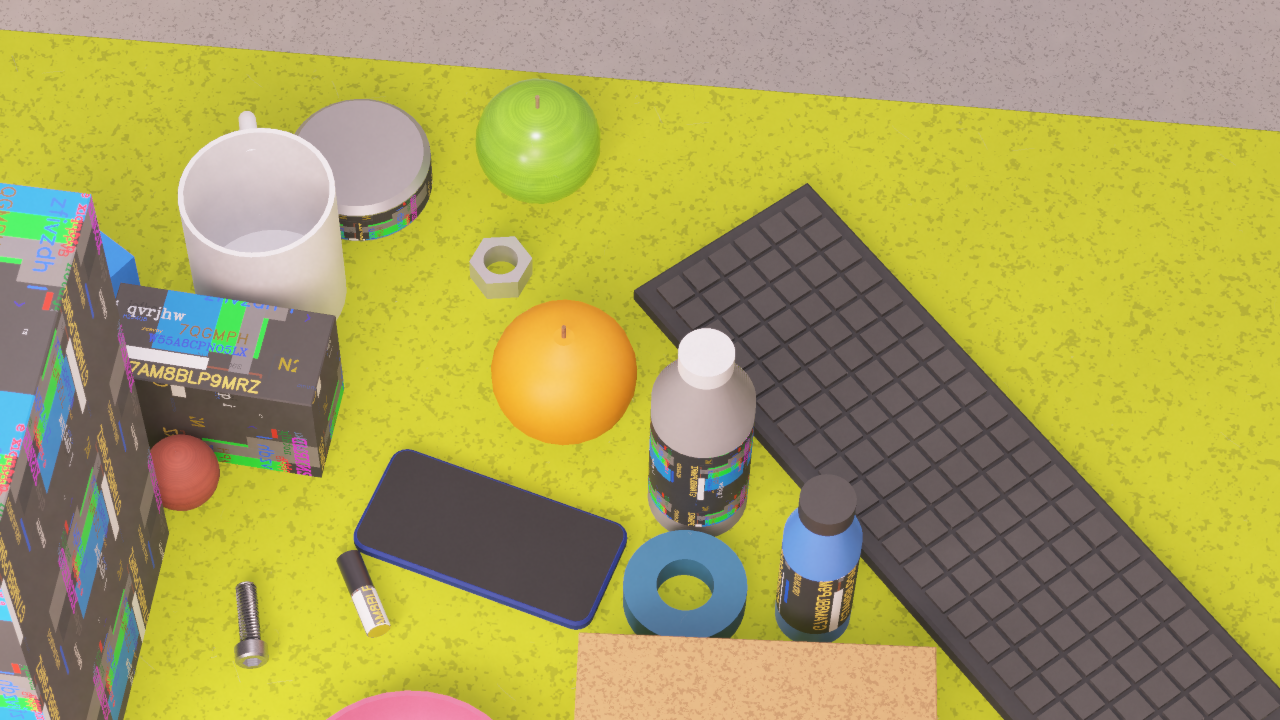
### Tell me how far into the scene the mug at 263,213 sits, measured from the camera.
Roughly 187 cm.

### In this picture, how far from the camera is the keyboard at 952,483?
Roughly 179 cm.

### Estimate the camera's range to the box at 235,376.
Roughly 174 cm.

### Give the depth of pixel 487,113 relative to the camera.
Roughly 187 cm.

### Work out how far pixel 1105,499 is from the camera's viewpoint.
Roughly 181 cm.

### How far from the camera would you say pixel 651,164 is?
Roughly 192 cm.

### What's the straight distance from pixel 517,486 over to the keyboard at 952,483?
Roughly 25 cm.

